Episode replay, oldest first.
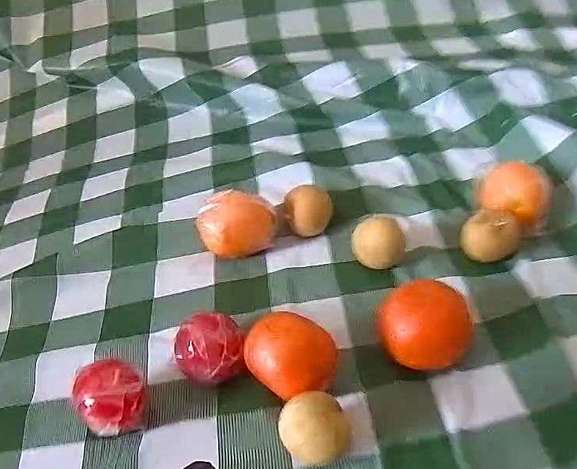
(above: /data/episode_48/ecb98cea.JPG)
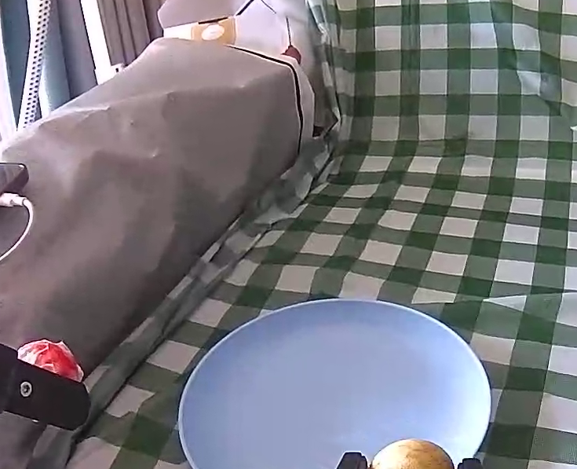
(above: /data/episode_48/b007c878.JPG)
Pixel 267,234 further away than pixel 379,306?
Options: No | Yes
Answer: Yes
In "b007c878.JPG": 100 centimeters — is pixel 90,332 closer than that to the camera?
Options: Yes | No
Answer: Yes
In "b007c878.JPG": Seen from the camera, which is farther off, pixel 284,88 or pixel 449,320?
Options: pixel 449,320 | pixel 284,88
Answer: pixel 284,88
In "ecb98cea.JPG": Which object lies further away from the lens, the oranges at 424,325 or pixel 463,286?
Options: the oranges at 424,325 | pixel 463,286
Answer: pixel 463,286
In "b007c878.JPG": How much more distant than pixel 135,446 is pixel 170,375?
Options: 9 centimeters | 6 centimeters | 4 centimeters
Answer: 6 centimeters
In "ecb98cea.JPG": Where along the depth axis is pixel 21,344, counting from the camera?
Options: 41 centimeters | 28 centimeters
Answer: 28 centimeters
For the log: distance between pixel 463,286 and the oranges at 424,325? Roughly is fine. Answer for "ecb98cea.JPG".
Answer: 6 centimeters
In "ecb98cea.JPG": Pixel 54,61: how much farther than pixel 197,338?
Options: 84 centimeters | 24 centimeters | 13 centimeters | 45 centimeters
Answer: 24 centimeters
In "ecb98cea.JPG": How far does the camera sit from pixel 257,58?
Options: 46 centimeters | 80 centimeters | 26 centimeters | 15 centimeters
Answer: 46 centimeters
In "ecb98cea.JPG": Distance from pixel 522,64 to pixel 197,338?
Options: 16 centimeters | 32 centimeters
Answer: 32 centimeters
